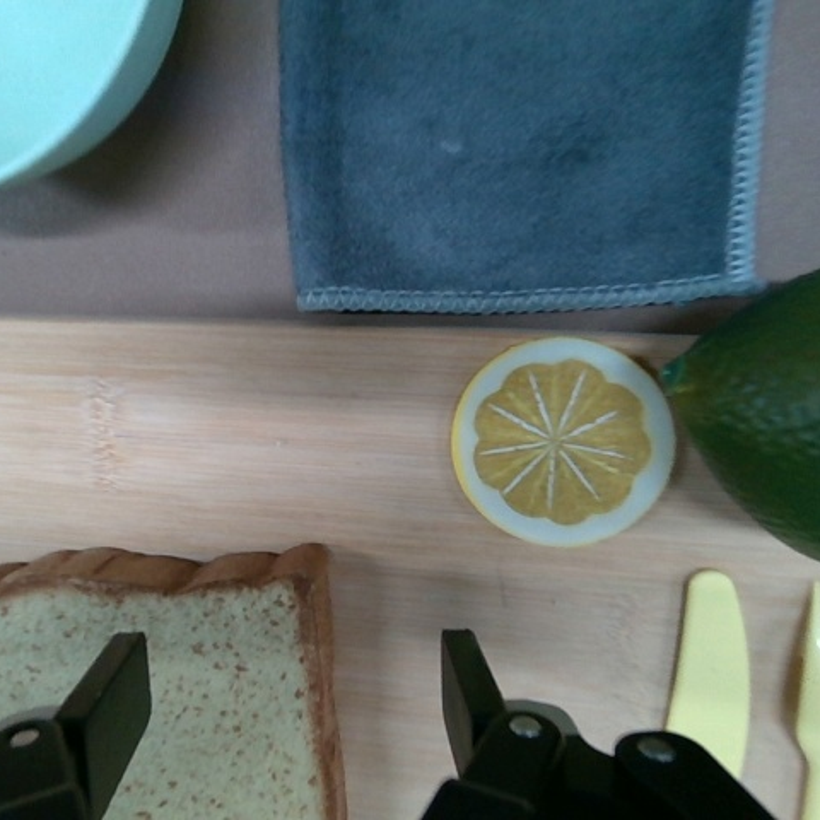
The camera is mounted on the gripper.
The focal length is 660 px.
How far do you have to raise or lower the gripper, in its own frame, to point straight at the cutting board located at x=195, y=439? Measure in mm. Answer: 47 mm up.
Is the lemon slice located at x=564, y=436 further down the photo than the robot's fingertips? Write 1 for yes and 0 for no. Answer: 0.
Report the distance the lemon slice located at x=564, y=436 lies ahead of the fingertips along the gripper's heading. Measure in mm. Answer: About 20 mm.
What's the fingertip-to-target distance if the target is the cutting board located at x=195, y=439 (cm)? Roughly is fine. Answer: About 7 cm.
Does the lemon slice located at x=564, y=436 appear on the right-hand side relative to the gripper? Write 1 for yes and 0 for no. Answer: 1
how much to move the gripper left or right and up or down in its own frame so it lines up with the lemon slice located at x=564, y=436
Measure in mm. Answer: 72 mm right; 51 mm up.
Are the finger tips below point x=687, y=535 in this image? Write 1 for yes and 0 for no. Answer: 1.
